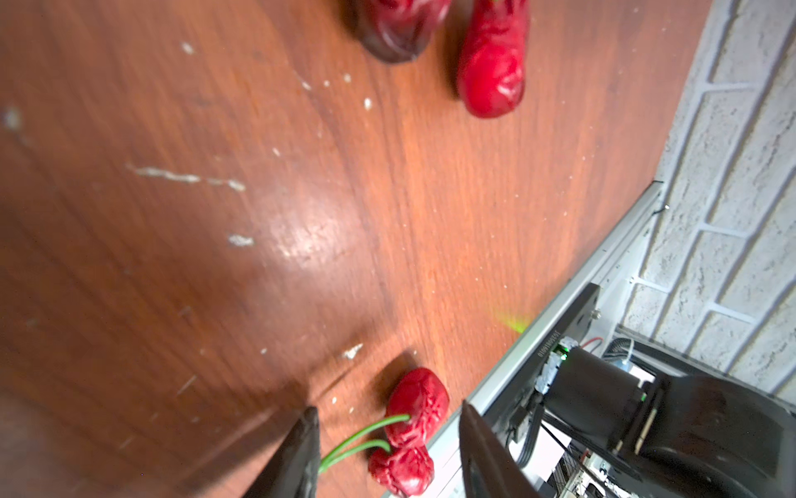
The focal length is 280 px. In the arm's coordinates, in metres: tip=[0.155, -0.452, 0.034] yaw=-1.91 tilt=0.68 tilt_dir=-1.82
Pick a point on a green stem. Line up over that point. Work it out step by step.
Green stem: pixel (374, 443)
Going straight down, the gripper lands at: (355, 380)
Gap right in the image ≈ 0.005 m
Gap up in the image ≈ -0.034 m
Image right, in the arm's axes = (cos(yaw), sin(yaw)) = (cos(-1.91), sin(-1.91)) = (-0.333, -0.943)
Image up, in the arm's axes = (-sin(yaw), cos(yaw)) = (0.943, -0.333)
Move = gap right × image right + gap up × image up = 0.005 × (-0.333, -0.943) + (-0.034) × (0.943, -0.333) = (-0.034, 0.007) m
Goal = tip + move = (0.155, -0.452) + (-0.034, 0.007) = (0.121, -0.445) m
Distance to move = √((-0.034)² + 0.007²) = 0.035 m
Lined up to begin with (within 0.02 m)? 0.035 ≥ 0.02, so no
